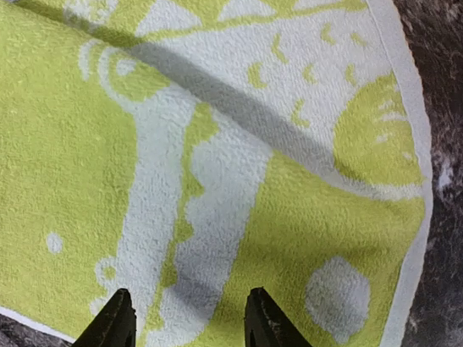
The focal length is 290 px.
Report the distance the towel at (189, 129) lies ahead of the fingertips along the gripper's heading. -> About 35 millimetres
